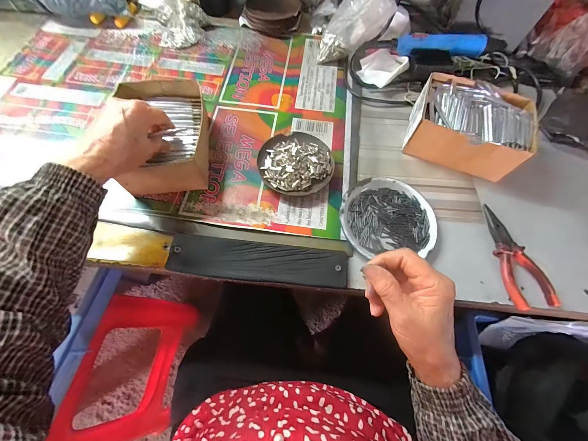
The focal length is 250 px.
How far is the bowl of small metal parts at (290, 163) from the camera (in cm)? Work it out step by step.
Edges: (256, 163), (334, 163)
Physical span across the line of sight ≈ 12.0 cm
Span in pixels = 334 - 256 = 78 px
Distance = focal length · physical span / span in pixels = 250 · 12.0 / 78 = 38.5 cm
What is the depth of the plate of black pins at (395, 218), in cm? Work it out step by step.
Edges: (340, 218), (436, 218)
Physical span across the line of sight ≈ 13.9 cm
Span in pixels = 436 - 340 = 96 px
Distance = focal length · physical span / span in pixels = 250 · 13.9 / 96 = 36.2 cm
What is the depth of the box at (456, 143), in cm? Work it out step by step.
Edges: (411, 110), (537, 149)
Physical span across the line of sight ≈ 21.2 cm
Span in pixels = √((537 - 411)² + (149 - 110)²) = 132 px
Distance = focal length · physical span / span in pixels = 250 · 21.2 / 132 = 40.2 cm
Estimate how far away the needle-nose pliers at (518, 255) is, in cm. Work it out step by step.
Edges: (482, 205), (558, 307)
Physical span across the line of sight ≈ 17.4 cm
Span in pixels = √((558 - 482)² + (307 - 205)²) = 127 px
Distance = focal length · physical span / span in pixels = 250 · 17.4 / 127 = 34.3 cm
